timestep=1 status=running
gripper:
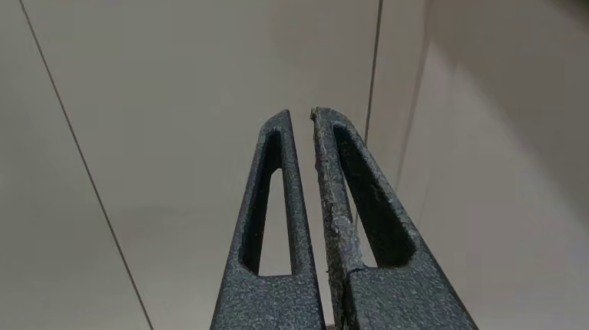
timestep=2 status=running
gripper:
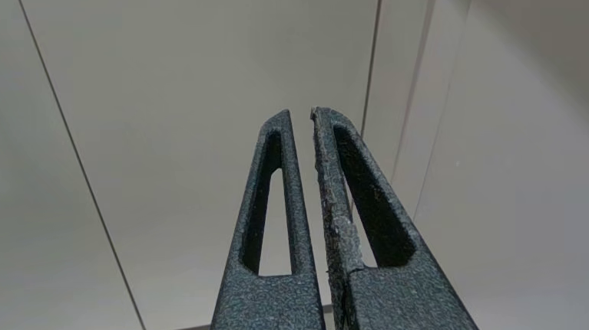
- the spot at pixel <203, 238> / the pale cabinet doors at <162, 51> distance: 0.281 metres
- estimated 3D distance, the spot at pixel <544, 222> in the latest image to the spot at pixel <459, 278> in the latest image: 0.168 metres
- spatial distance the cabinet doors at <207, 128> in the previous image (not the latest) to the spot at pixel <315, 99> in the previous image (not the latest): 0.117 metres
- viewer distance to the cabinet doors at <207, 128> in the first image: 0.515 metres
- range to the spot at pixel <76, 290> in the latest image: 0.670 metres
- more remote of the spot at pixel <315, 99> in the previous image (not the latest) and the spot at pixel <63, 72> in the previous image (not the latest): the spot at pixel <315, 99> in the previous image (not the latest)
